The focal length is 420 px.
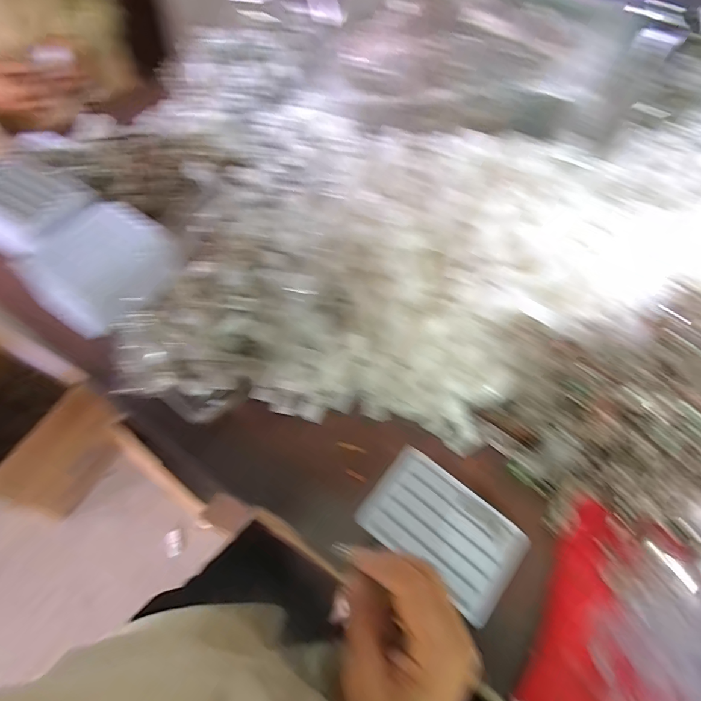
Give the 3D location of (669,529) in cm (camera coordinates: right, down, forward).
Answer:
(30.9, 17.3, 41.0)

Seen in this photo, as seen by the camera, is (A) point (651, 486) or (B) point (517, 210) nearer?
(A) point (651, 486)

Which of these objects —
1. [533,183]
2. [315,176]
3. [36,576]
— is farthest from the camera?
[36,576]

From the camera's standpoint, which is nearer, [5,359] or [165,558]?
[165,558]

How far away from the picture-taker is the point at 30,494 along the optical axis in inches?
34.21

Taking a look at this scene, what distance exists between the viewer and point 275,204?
609 millimetres

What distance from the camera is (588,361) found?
1.420ft

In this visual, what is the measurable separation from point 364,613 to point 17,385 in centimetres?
128.8

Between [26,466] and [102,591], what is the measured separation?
0.35 meters

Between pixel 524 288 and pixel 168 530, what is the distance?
0.98 metres

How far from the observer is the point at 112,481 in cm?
107.1

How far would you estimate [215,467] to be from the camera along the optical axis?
1.469 ft

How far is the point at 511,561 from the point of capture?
385 millimetres

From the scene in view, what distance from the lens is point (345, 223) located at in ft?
1.85

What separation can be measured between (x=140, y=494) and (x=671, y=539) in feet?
3.52

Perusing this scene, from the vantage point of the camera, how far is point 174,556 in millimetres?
1000

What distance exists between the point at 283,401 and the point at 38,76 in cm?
69.6

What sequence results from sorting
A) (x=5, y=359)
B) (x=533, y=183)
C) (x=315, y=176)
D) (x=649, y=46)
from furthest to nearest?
1. (x=5, y=359)
2. (x=649, y=46)
3. (x=315, y=176)
4. (x=533, y=183)

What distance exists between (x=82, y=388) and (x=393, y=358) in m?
0.74

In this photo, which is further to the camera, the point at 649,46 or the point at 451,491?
the point at 649,46

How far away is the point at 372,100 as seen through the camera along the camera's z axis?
60.9 centimetres

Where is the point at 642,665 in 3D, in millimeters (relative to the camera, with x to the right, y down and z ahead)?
(251, 271, 364)

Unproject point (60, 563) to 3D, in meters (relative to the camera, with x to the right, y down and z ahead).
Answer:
(-0.677, 0.498, 0.988)
